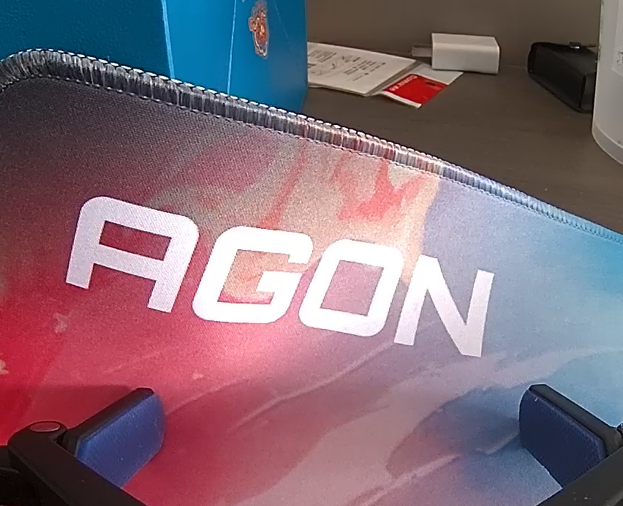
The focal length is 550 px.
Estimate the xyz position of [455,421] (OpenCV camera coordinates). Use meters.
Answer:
(0.042, 0.050, 0.152)

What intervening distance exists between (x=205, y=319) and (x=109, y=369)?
0.031 m

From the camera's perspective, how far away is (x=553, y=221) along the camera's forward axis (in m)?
0.180

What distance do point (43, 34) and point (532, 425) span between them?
15.4 centimetres

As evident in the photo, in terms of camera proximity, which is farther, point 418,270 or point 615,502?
point 418,270

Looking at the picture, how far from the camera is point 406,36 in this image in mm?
436

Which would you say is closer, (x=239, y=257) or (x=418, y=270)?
(x=239, y=257)

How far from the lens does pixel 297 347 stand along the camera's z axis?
161 millimetres

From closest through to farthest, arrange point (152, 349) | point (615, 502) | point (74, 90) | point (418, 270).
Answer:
point (615, 502)
point (74, 90)
point (152, 349)
point (418, 270)

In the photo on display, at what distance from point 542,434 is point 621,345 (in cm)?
6.3

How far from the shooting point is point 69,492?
7.5cm

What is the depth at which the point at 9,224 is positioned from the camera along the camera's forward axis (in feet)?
0.382

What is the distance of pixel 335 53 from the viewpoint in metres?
0.435

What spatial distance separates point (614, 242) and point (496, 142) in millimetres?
131

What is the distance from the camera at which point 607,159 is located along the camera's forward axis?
28.6cm

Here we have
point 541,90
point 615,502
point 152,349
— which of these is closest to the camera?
point 615,502

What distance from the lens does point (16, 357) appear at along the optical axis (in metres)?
0.139

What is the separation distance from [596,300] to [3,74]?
0.190 meters

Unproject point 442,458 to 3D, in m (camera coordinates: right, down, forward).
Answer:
(0.036, 0.058, 0.143)

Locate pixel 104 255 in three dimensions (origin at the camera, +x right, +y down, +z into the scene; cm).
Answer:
(-5.0, 0.0, 12.5)

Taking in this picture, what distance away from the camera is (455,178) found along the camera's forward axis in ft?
0.523

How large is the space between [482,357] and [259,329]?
72mm

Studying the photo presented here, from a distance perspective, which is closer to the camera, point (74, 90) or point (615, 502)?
point (615, 502)
